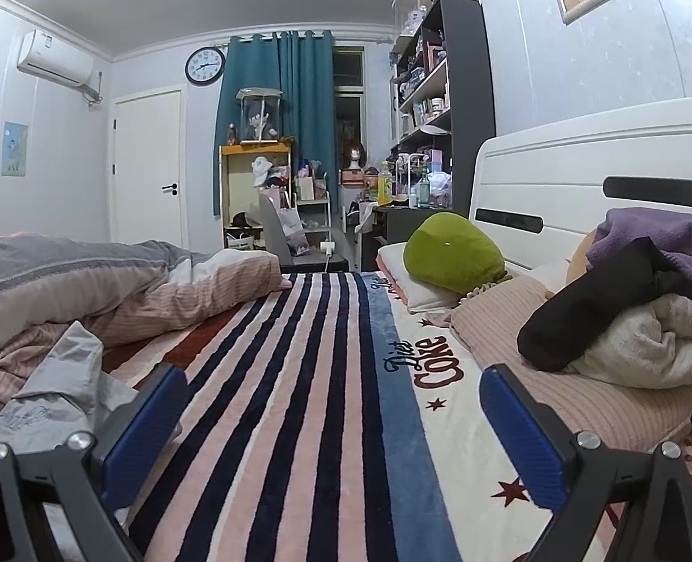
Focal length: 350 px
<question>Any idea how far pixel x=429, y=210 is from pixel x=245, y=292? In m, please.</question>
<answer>My estimate is 1.002 metres.</answer>
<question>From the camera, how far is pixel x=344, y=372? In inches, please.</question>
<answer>About 27.8 inches.</answer>
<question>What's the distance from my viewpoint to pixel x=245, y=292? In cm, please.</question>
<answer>About 109.3 centimetres from the camera.</answer>
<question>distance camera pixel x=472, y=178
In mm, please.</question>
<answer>It's roughly 1613 millimetres from the lens.</answer>
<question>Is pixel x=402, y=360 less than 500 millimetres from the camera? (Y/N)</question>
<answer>N</answer>
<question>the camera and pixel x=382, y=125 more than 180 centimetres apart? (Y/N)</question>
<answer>Y</answer>
